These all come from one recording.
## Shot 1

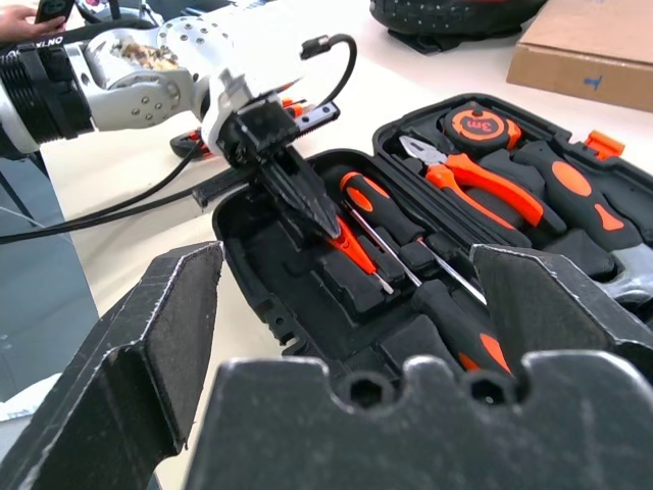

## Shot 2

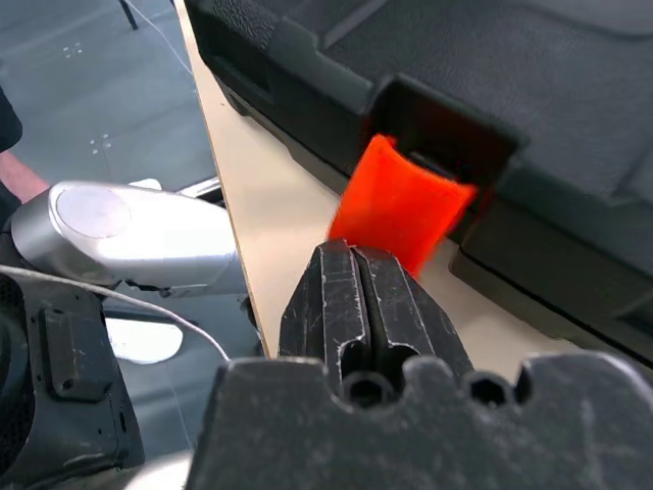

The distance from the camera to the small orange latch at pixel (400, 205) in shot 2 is 9.5 centimeters.
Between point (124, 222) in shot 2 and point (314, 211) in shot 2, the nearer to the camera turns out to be point (314, 211) in shot 2.
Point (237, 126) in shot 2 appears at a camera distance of 19.3 centimeters.
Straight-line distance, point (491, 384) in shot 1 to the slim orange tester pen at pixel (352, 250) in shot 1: 22.2 centimeters.
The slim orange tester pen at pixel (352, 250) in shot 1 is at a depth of 27.2 centimeters.
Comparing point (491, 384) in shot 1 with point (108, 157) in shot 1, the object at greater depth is point (108, 157) in shot 1.
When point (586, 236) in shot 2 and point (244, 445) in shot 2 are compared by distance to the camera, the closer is point (244, 445) in shot 2.
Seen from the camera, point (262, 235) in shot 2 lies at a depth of 16.6 centimeters.
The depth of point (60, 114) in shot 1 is 26.7 centimeters.
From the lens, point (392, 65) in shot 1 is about 50.1 centimeters away.
